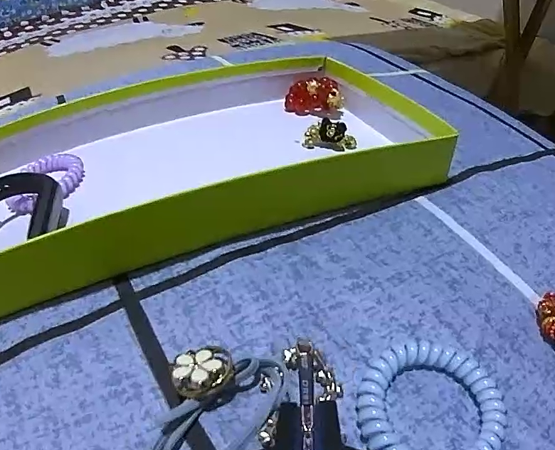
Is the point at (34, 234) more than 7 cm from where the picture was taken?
Yes.
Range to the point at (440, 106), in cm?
It's 34.1 cm away.
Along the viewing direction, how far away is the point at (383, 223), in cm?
21.0 cm, roughly.
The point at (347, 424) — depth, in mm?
Looks like 128 mm.
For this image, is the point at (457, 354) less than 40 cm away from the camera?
Yes.
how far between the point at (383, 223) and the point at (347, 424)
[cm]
Estimated: 10.8 cm.
